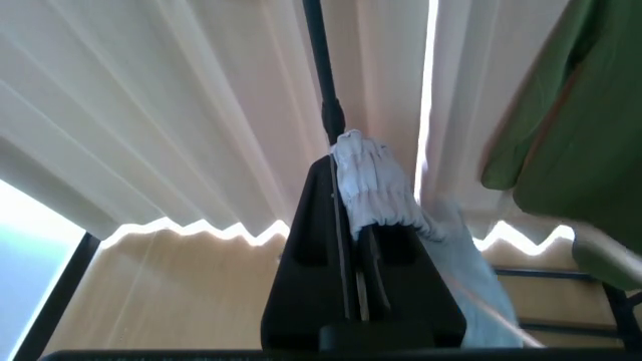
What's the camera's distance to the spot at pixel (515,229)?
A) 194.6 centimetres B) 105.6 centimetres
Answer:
B) 105.6 centimetres
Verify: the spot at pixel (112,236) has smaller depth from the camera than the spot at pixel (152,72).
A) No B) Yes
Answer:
A) No
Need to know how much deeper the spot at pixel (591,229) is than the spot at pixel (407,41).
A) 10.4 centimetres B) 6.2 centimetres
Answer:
A) 10.4 centimetres
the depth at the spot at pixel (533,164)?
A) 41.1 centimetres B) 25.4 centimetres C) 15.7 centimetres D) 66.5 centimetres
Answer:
D) 66.5 centimetres
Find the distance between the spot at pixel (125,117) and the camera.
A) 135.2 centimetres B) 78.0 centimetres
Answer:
B) 78.0 centimetres
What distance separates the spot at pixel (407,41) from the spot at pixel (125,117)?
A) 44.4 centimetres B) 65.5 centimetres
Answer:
B) 65.5 centimetres
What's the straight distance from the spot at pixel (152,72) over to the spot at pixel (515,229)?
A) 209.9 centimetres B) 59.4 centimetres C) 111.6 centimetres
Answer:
C) 111.6 centimetres
